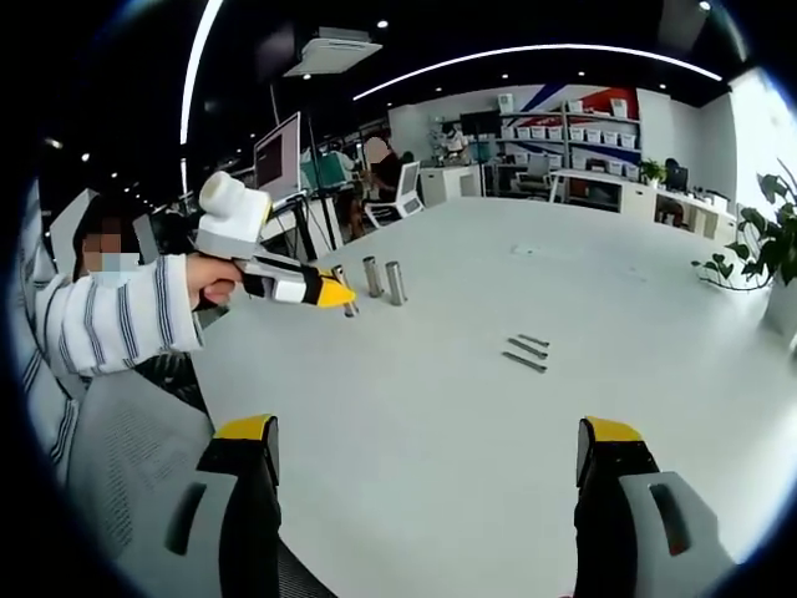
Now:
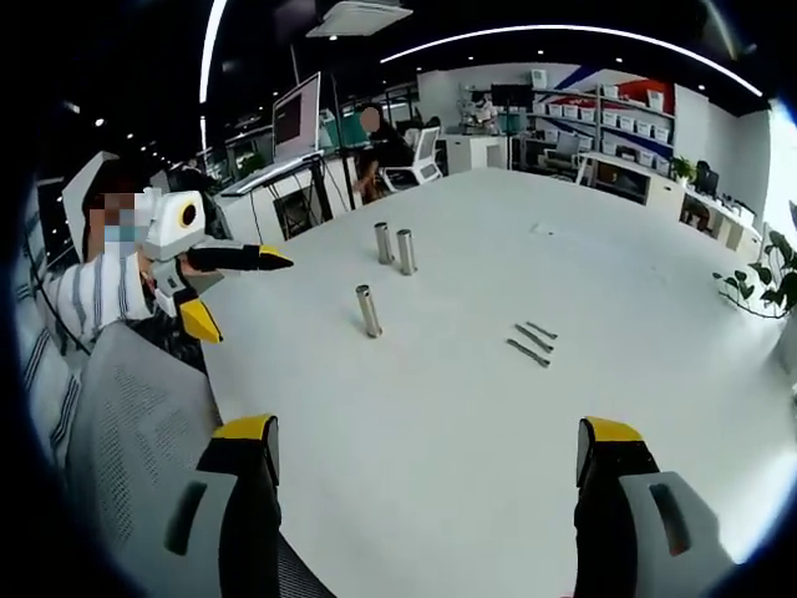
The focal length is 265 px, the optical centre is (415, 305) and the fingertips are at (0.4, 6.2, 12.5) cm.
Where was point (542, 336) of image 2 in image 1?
[535, 345]
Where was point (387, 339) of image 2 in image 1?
[383, 362]
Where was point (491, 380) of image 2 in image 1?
[491, 391]
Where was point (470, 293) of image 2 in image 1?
[460, 315]
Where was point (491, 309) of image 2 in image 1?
[482, 327]
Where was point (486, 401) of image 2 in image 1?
[488, 410]
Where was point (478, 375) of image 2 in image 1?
[478, 387]
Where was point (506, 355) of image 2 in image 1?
[502, 366]
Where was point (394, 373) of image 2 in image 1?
[393, 393]
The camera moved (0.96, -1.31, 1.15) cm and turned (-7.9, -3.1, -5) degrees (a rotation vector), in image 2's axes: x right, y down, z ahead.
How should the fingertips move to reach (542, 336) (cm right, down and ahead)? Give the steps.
In image 1: (535, 345)
Lens distortion: too large to triangulate
Depth ≈ 26.4 cm
Right of the camera ≈ 13.8 cm
Down from the camera ≈ 3.3 cm
Offset = (right, down, depth) - fingertips = (13.8, 3.3, 26.4) - (0.4, 6.2, 12.5) = (13.4, -2.9, 13.9) cm
Is that point where the fingertips would close? no
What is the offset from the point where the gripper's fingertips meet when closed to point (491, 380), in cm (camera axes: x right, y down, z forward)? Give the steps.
In image 1: (491, 391)
Lens distortion: too large to triangulate
Depth ≈ 23.0 cm
Right of the camera ≈ 7.0 cm
Down from the camera ≈ 6.9 cm
Offset = (right, down, depth) - fingertips = (7.0, 6.9, 23.0) - (0.4, 6.2, 12.5) = (6.6, 0.7, 10.5) cm
Is that point where the fingertips would close? no
